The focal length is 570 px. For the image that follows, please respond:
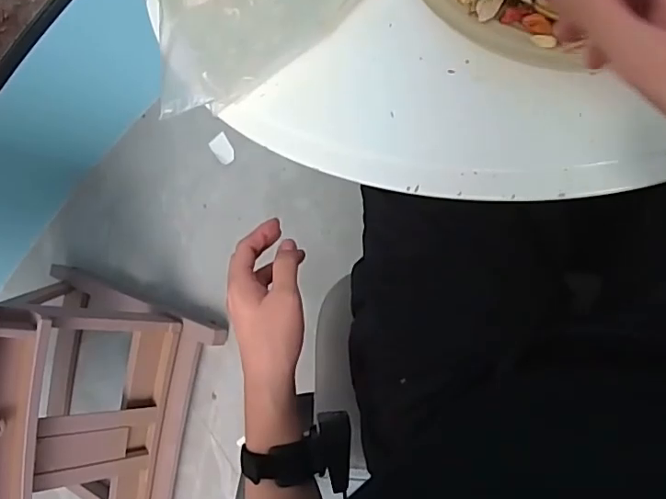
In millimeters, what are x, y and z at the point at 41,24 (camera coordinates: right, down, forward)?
(-602, -456, 966)

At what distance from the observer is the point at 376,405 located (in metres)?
0.607

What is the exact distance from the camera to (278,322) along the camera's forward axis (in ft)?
1.474

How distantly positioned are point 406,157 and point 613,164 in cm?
16.6

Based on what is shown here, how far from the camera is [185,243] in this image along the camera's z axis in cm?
128.2

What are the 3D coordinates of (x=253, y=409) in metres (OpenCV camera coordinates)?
(-0.067, 0.129, 0.448)

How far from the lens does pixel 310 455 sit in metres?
0.458

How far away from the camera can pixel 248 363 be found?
17.87 inches

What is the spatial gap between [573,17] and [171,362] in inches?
42.28

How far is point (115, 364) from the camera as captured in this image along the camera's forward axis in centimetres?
151.4

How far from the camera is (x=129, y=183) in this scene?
135.3 cm

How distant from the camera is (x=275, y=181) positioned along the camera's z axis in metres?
1.202

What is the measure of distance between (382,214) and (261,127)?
171 mm

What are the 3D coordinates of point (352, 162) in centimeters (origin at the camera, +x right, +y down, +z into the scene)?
(1.5, -7.3, 46.9)

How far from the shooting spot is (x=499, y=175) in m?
0.424
